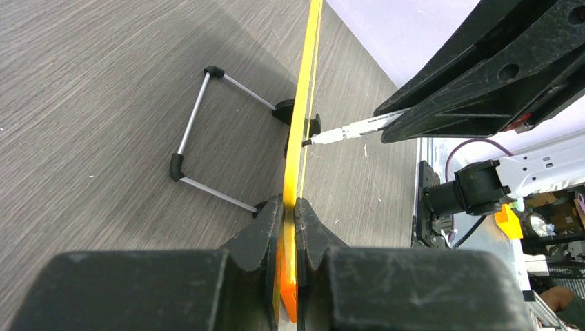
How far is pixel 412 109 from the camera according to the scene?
0.188 metres

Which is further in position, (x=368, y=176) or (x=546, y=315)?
(x=546, y=315)

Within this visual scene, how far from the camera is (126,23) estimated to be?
0.992 feet

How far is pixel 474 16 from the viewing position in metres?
0.168

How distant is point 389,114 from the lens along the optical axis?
0.201 metres

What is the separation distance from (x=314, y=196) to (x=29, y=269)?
0.289 meters

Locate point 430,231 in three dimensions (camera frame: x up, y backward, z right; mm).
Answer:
(-120, -557, 260)

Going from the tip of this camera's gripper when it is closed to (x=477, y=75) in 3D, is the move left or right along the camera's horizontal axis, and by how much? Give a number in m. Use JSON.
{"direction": "right", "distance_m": 0.106}

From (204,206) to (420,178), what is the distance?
482 millimetres

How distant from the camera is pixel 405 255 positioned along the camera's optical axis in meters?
0.035

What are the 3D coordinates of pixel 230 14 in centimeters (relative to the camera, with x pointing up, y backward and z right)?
(21.4, -41.4, -8.6)

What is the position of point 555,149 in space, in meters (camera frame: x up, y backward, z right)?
(0.026, -0.435, 0.389)

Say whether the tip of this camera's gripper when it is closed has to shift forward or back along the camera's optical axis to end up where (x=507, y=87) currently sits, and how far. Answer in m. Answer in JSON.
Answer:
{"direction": "forward", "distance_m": 0.029}

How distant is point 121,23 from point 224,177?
0.614 feet

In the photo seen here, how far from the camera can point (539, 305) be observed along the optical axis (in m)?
0.778

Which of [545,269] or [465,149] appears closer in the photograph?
[465,149]

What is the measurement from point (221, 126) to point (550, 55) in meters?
0.282

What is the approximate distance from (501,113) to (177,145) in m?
0.269

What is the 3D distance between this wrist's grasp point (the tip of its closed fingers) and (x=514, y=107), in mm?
152

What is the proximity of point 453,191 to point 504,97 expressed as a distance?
41.4cm

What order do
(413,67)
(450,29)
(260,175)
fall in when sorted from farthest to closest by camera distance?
1. (413,67)
2. (450,29)
3. (260,175)

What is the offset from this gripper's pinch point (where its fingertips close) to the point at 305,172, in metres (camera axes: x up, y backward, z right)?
(0.012, -0.252, 0.020)

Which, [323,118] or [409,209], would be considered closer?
[323,118]

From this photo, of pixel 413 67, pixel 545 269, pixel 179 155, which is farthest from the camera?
pixel 545 269

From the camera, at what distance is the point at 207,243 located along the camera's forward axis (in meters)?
0.280

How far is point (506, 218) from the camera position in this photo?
83.4 cm

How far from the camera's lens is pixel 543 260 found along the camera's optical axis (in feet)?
10.076
